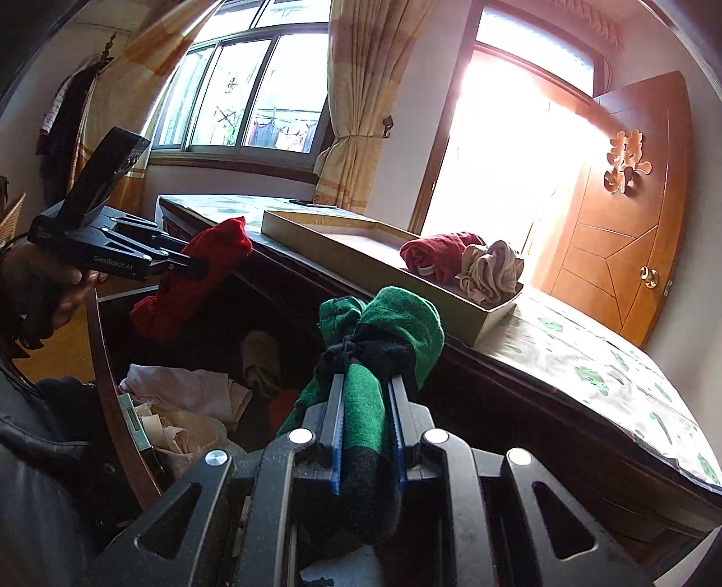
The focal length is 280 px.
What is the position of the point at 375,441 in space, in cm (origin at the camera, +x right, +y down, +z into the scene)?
(0.3, 4.3, 8.5)

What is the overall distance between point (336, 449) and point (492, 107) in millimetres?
3021

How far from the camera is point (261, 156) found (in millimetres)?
1338

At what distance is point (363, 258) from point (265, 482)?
202 millimetres

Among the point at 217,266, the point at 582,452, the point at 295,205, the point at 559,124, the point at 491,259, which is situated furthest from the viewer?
the point at 559,124

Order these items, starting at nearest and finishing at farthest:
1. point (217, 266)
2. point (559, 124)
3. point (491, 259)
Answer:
point (217, 266)
point (491, 259)
point (559, 124)

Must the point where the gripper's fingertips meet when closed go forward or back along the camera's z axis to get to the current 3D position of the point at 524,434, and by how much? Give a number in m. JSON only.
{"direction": "forward", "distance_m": 0.038}

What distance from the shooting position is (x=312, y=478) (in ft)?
0.21

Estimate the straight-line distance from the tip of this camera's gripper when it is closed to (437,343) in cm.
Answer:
4.3

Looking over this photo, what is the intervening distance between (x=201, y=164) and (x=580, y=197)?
6.953 feet

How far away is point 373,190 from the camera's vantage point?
127.7cm

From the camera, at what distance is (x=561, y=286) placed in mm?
1067

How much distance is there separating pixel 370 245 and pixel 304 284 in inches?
9.45

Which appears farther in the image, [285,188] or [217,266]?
[285,188]

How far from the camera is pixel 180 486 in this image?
5.1 cm

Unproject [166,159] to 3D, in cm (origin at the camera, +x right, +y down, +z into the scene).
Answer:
(-138.7, -106.2, 133.2)

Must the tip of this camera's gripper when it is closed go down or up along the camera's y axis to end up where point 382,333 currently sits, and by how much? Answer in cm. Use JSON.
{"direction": "up", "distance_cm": 2.6}

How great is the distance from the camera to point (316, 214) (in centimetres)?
41.2

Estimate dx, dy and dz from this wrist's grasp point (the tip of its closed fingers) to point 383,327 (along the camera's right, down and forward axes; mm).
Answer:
(8, -29, 6)

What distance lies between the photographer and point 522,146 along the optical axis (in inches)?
82.34

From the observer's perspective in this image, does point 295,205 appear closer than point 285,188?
Yes

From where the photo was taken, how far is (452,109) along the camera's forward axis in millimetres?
1041

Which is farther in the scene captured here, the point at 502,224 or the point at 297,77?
the point at 502,224

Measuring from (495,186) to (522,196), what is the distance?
313 millimetres

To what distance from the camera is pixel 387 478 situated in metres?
0.08

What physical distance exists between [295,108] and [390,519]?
1.77 m

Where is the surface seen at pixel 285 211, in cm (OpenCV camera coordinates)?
(-11.4, -14.2, 36.4)
